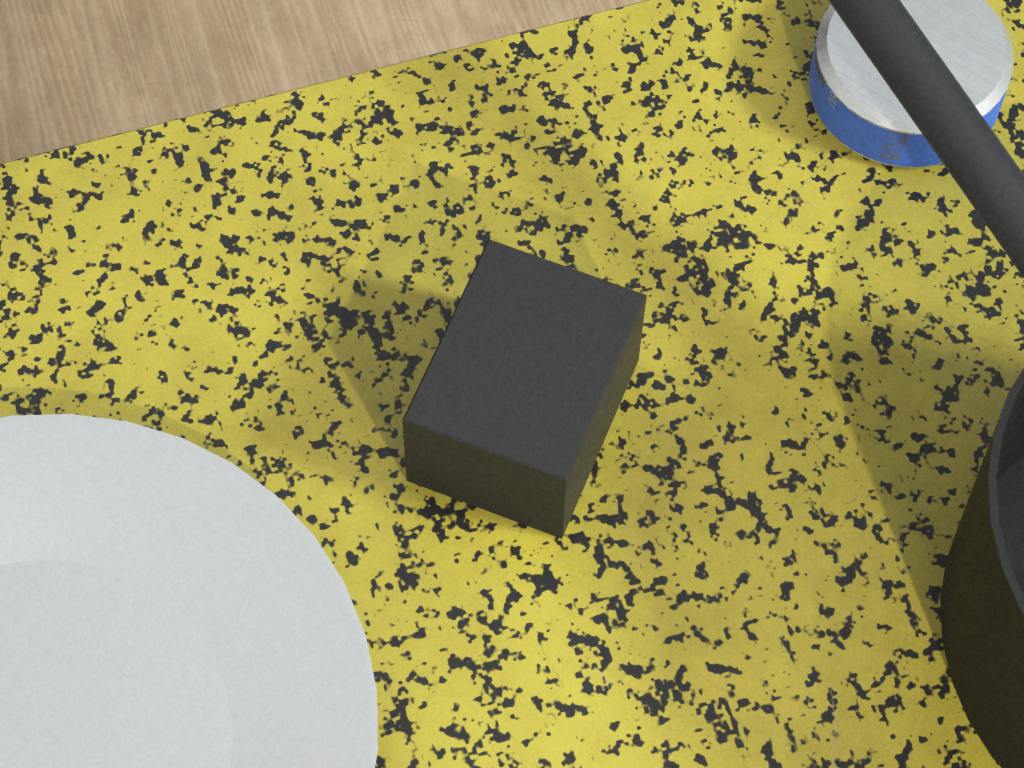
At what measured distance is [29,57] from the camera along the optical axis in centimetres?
198.3

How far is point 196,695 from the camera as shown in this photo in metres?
0.905

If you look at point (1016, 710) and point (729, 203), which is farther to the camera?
point (729, 203)

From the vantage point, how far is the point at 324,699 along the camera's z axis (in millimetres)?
893

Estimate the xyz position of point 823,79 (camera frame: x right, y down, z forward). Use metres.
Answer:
(0.134, -0.131, 1.008)

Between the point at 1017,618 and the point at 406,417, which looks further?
the point at 406,417

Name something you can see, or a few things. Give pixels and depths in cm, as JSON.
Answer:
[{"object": "box", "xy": [523, 388], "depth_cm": 90.7}]

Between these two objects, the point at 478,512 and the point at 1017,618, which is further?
the point at 478,512

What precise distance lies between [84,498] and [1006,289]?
1.291 feet

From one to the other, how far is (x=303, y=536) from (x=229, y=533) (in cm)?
3.0

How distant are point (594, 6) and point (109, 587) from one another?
118.3 centimetres

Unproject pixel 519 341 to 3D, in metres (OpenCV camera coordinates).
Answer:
(0.003, -0.017, 0.917)

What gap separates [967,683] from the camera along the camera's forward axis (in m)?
0.895

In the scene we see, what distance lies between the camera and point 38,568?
92.8 cm

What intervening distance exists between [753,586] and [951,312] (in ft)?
0.503

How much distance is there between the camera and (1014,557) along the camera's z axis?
93.5 cm

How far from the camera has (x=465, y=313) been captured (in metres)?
0.922

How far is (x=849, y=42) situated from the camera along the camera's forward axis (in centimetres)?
101.0
